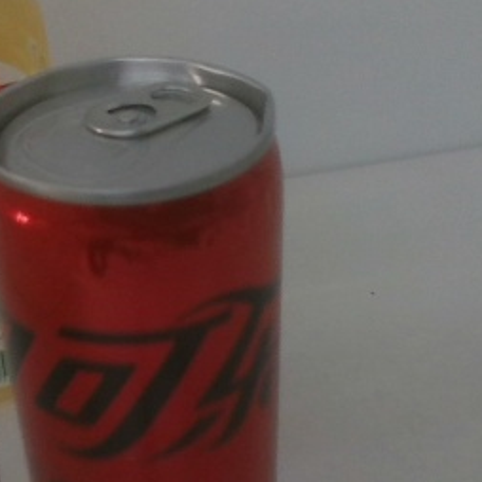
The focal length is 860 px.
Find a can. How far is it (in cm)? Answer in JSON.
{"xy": [133, 325], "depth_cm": 14.9}
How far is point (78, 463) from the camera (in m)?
0.171
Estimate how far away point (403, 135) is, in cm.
45.2
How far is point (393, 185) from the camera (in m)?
0.452
